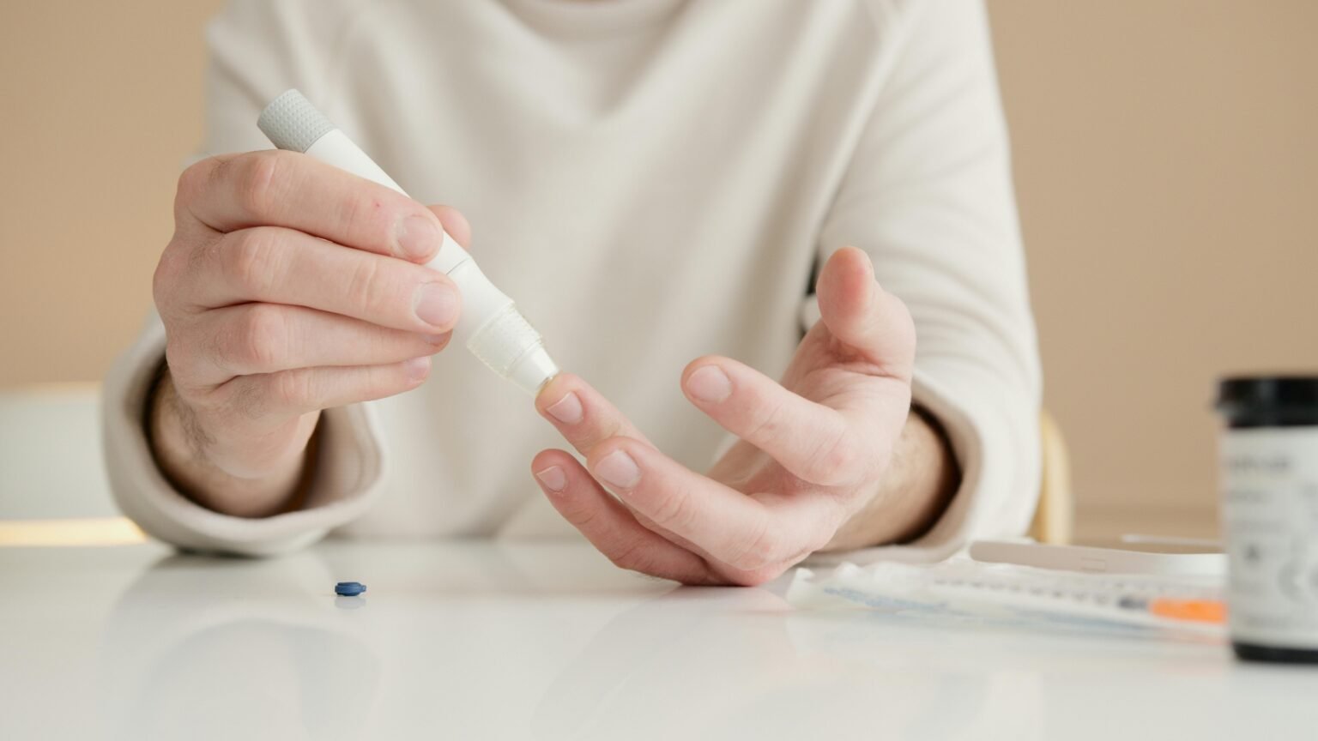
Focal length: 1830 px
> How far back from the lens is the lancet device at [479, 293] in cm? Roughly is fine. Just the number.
51
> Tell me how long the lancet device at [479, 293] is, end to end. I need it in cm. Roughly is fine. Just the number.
11
